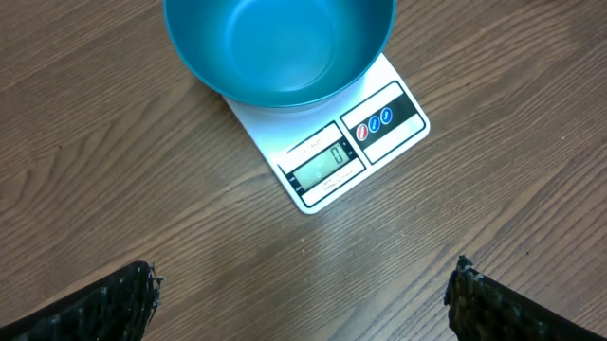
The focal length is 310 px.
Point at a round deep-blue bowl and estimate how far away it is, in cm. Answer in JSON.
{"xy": [277, 52], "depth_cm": 28.1}
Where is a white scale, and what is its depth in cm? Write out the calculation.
Position in the image: (327, 141)
Endpoints: (266, 158), (396, 71)
Size in the image = √((396 - 266)² + (158 - 71)²) = 156 px
Real size ≈ 15.1 cm
Depth = focal length · real size / size in the image = 310 · 15.1 / 156 = 30.0 cm
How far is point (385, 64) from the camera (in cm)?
29.7
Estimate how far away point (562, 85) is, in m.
0.321
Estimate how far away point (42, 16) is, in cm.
32.4
